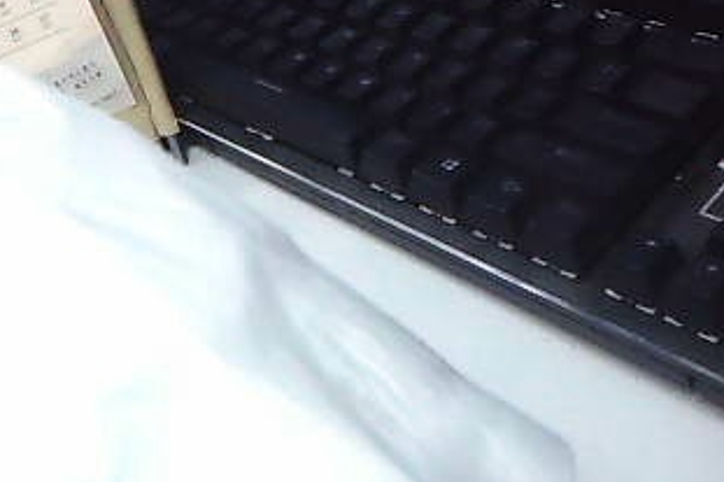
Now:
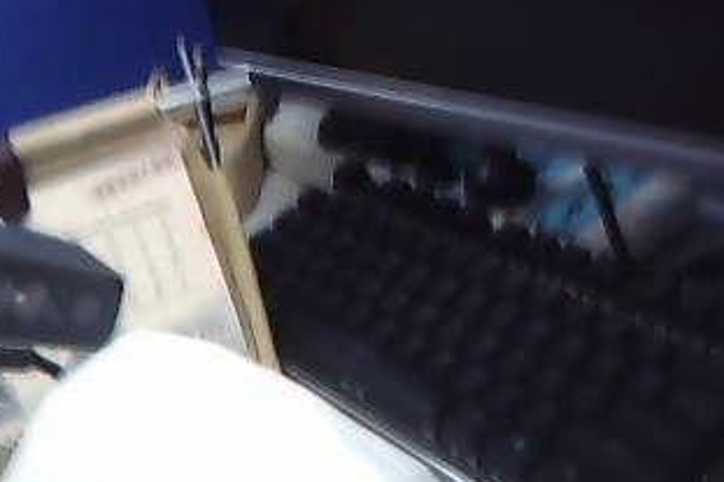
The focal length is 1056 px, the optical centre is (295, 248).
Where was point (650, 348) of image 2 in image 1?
[610, 37]
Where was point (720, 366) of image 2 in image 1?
[696, 46]
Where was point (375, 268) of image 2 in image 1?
out of view
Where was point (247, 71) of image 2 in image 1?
out of view
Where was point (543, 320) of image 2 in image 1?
[481, 25]
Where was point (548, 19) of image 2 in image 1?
out of view
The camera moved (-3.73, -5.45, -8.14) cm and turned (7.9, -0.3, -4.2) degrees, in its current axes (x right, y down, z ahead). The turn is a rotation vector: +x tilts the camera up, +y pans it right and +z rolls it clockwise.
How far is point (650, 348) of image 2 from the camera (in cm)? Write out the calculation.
In image 1: (610, 37)
Lens distortion: small
With the camera's turn undone = (610, 37) rotated by (-7.9, 0.3, 4.2) degrees = (620, 208)
Shift in y = 208 - 348 = -140 px
Pixels from centre = 208 - 248 = -40 px
Depth = (focal length × move down - pixels from centre × move ahead) / shift = (1056 × (-5.45) - (-40) × (-8.14)) / (-140) = (-5755.2 - 325.6) / (-140) = -6080.8 / (-140) = 43.4 cm
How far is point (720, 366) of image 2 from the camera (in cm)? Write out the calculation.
In image 1: (696, 46)
Lens distortion: small
With the camera's turn undone = (696, 46) rotated by (-7.9, 0.3, 4.2) degrees = (705, 223)
Shift in y = 223 - 366 = -143 px
Pixels from centre = 223 - 248 = -25 px
Depth = (focal length × move down - pixels from centre × move ahead) / shift = (1056 × (-5.45) - (-25) × (-8.14)) / (-143) = (-5755.2 - 203.5) / (-143) = -5958.7 / (-143) = 41.7 cm
